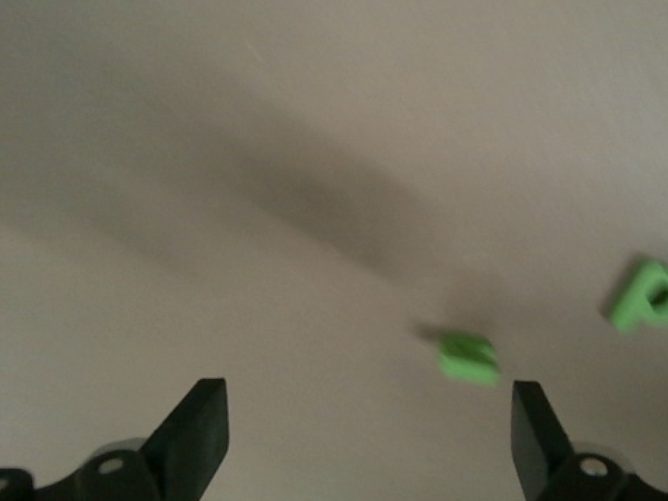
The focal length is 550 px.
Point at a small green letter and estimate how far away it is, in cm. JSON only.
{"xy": [469, 357], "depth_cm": 22.8}
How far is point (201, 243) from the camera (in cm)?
22.8
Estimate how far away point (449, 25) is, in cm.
20.0
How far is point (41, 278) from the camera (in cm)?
23.3
